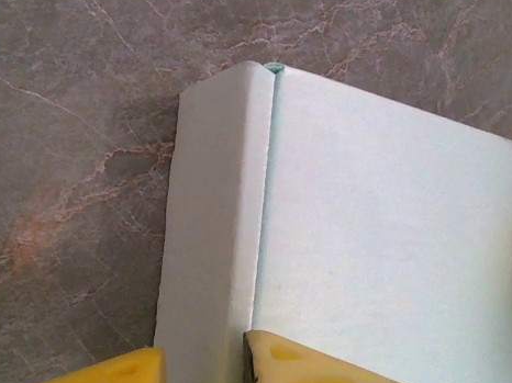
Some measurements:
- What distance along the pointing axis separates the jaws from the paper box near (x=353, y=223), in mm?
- approx. 29 millimeters
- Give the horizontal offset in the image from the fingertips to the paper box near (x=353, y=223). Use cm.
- right: 4 centimeters
